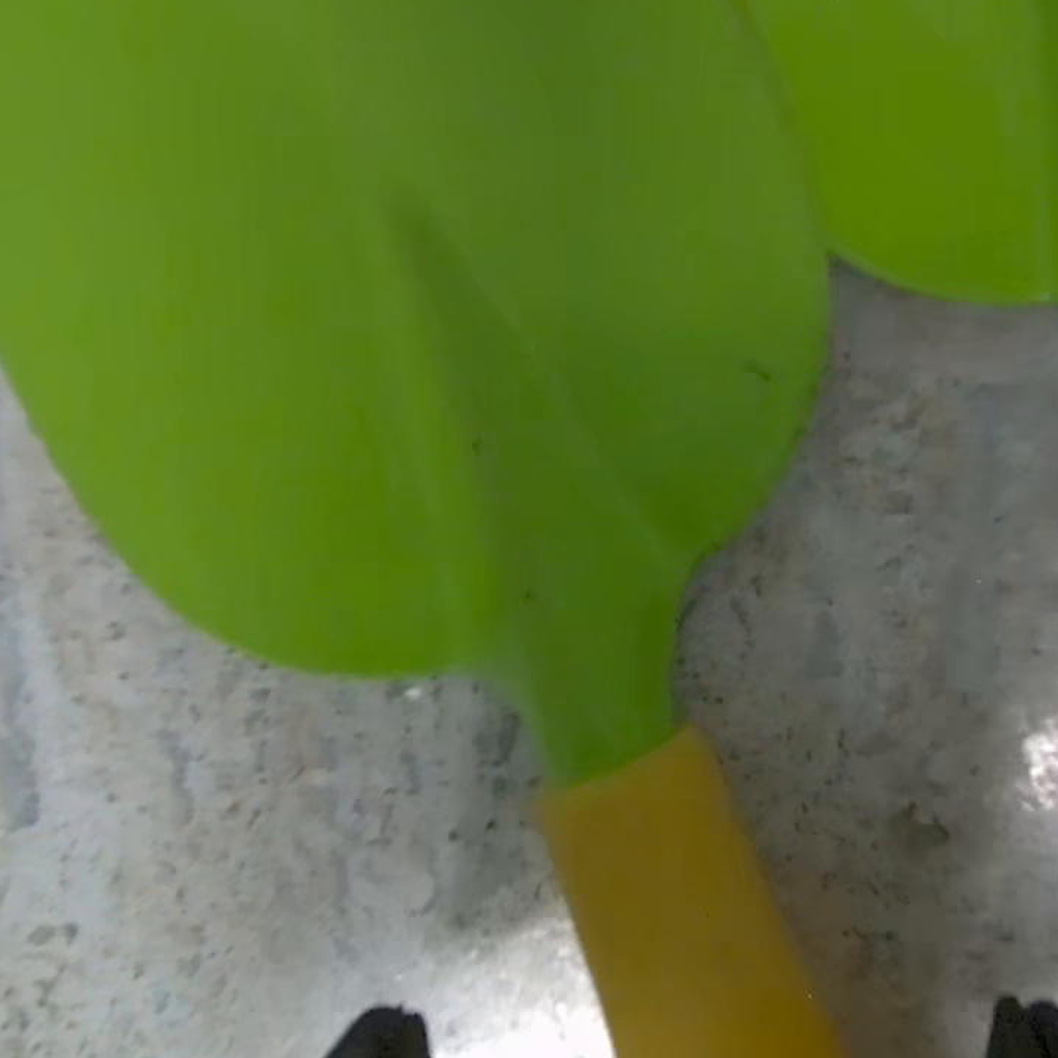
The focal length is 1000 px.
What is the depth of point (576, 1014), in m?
0.10
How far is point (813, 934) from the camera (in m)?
0.10
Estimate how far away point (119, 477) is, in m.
0.09
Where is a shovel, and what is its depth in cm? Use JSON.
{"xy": [341, 99], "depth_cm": 8.2}
